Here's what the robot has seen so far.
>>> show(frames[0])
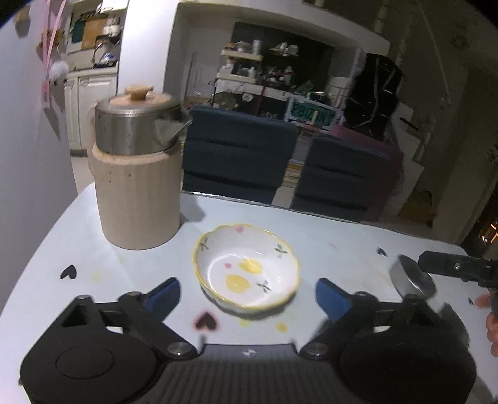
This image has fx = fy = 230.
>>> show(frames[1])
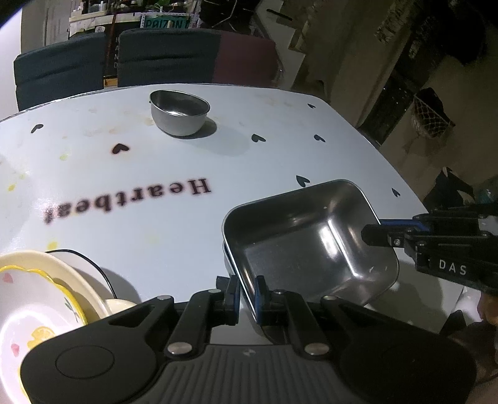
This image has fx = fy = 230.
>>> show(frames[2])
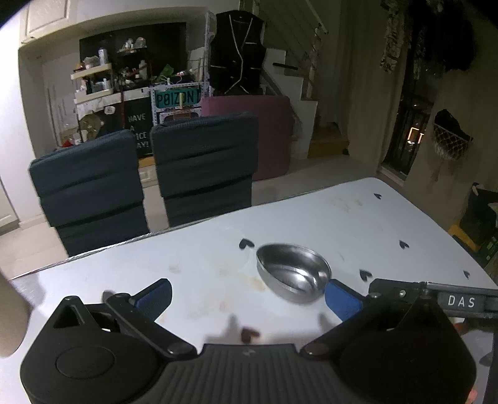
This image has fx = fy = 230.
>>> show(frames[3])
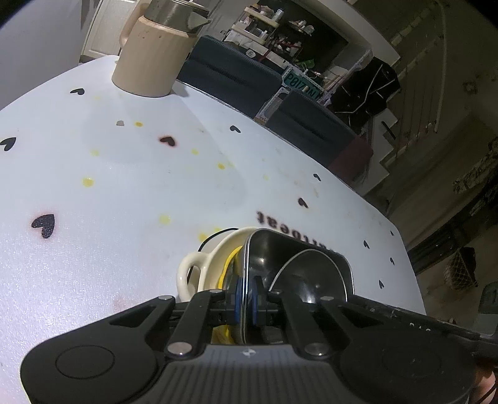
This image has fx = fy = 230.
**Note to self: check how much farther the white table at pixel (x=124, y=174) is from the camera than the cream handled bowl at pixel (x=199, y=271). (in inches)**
3.1 inches.

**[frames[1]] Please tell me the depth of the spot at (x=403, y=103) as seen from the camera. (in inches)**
68.2 inches, roughly.

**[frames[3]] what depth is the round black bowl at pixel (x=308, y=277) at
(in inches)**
Maybe 8.1 inches.

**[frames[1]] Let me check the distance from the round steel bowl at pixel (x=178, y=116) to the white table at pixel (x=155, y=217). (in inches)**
5.7 inches or so.

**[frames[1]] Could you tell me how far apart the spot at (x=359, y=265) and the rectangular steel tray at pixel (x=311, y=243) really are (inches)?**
~1.9 inches

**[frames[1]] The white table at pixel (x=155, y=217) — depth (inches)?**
Roughly 9.2 inches from the viewpoint.

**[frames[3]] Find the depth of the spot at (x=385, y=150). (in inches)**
That's 79.1 inches.

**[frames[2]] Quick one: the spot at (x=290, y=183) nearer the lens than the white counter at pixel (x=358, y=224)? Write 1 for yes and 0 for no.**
0

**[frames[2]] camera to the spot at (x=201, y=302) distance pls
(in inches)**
12.2 inches from the camera.

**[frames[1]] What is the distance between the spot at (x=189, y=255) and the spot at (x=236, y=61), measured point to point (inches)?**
Somewhere around 72.3 inches.

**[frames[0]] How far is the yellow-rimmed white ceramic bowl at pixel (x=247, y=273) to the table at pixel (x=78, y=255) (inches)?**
The distance is about 11.1 inches.

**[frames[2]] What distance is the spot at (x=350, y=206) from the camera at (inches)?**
Depth: 20.0 inches.

